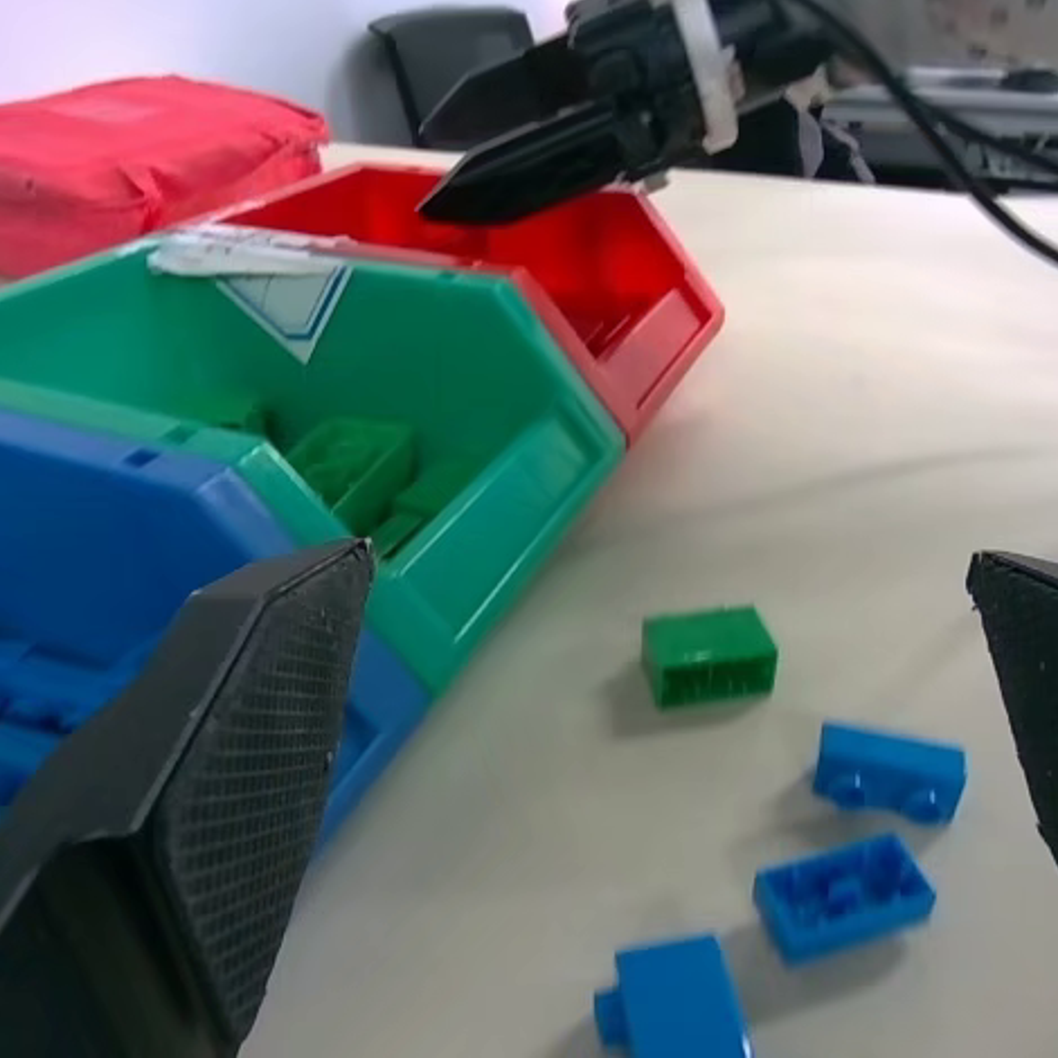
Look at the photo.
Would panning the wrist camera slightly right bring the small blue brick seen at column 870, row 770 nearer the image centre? yes
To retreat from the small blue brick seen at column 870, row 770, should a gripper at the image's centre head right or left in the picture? left
